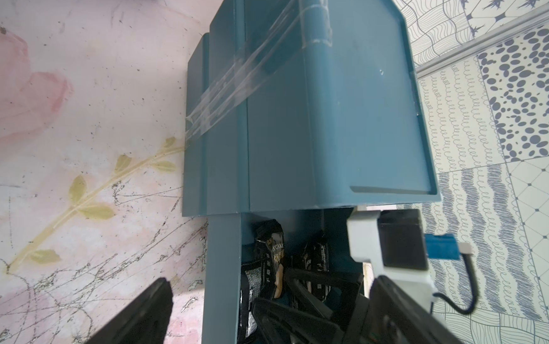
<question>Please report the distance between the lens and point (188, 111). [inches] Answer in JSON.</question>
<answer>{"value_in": 11.1}</answer>
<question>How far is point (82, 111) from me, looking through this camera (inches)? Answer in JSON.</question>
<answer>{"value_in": 8.6}</answer>
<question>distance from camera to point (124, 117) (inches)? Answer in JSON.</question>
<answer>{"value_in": 9.6}</answer>
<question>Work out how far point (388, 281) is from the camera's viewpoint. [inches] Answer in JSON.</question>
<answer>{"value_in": 3.5}</answer>
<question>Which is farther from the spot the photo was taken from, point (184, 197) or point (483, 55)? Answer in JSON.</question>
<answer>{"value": "point (483, 55)"}</answer>
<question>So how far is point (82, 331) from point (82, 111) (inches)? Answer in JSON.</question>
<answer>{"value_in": 7.9}</answer>
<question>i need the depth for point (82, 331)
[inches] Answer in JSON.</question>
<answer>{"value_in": 7.6}</answer>
